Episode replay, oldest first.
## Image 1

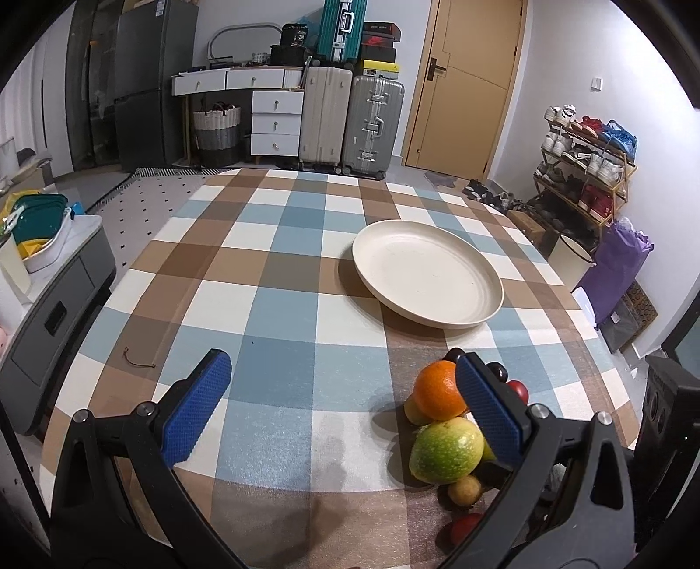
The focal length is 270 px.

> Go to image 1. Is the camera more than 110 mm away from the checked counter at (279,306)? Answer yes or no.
yes
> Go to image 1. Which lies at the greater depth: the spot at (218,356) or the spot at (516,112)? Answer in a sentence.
Given the spot at (218,356) and the spot at (516,112), the farther one from the lens is the spot at (516,112).
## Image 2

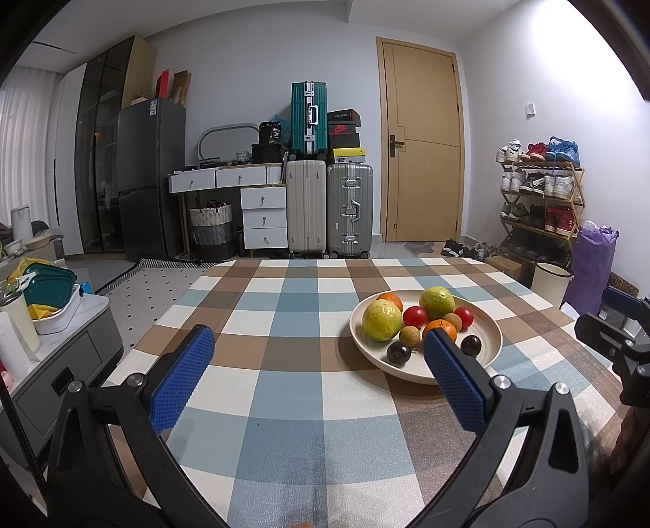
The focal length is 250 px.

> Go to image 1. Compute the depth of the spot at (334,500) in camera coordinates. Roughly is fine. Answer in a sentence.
The distance between the camera and the spot at (334,500) comes out to 131 mm.
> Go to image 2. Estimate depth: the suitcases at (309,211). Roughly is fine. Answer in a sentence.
Relative to the camera, the suitcases at (309,211) sit at a depth of 1828 mm.
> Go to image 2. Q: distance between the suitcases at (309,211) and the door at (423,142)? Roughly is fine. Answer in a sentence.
The 3D distance between the suitcases at (309,211) and the door at (423,142) comes to 1374 mm.
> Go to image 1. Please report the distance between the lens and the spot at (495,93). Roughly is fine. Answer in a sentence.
From where the picture was taken, the spot at (495,93) is about 1756 mm away.
